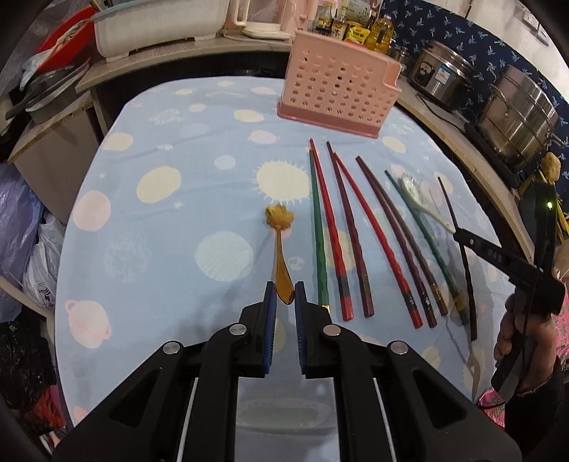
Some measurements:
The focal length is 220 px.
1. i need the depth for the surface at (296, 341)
Approximately 0.153 m.
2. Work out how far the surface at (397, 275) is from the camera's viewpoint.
It's roughly 0.199 m from the lens.
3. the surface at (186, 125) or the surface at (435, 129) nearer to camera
That's the surface at (186, 125).
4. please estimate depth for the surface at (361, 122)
The depth is 0.325 m.
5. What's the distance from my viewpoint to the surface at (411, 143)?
Roughly 0.380 m.
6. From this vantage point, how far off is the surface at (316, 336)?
0.078 m, roughly.
